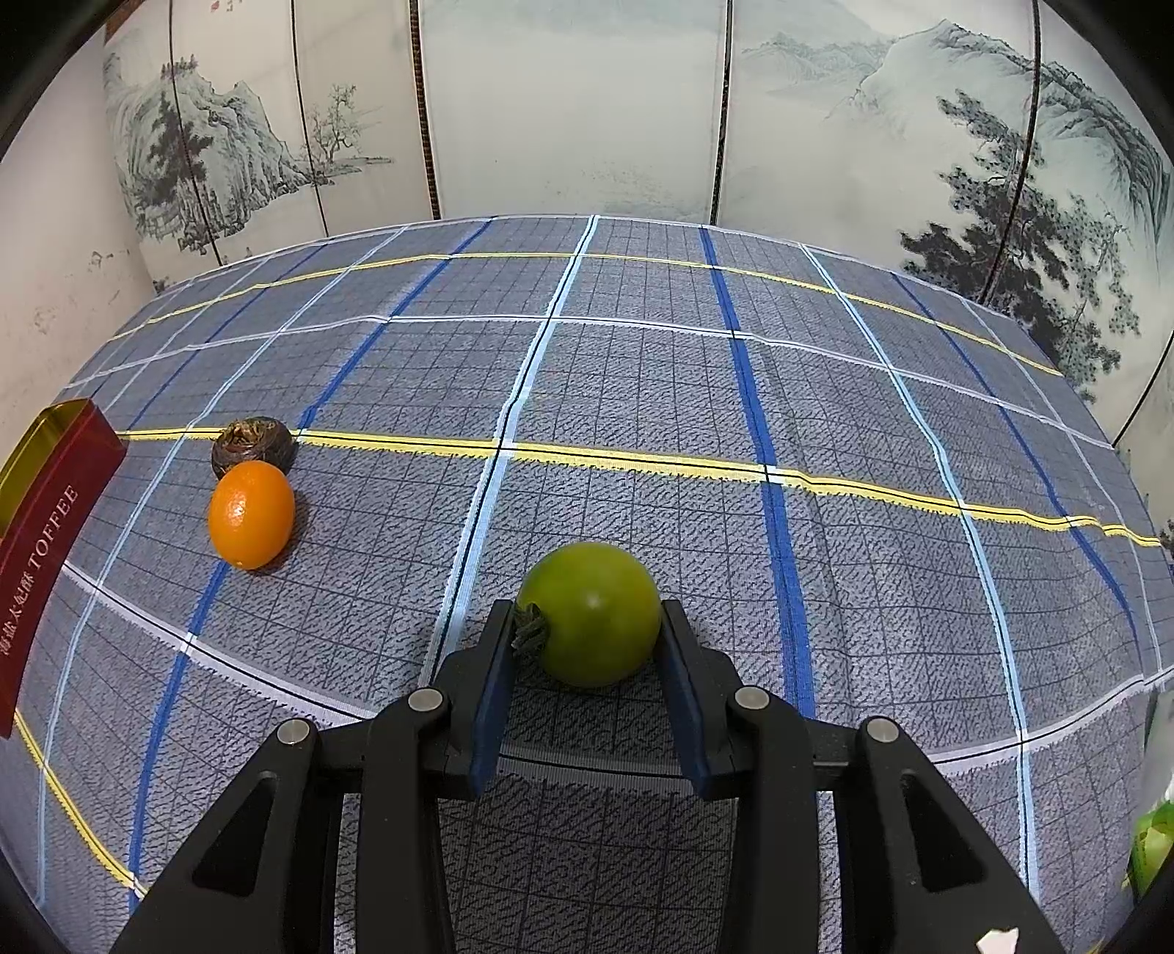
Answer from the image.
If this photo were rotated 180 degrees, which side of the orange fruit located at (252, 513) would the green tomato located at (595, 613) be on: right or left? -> Left.
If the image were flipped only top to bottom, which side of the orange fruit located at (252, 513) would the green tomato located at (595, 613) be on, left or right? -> Right.
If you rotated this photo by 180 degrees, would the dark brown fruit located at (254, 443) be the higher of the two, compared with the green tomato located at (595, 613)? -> No.
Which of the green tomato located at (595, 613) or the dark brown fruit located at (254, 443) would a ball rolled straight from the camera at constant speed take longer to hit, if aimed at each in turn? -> The dark brown fruit.
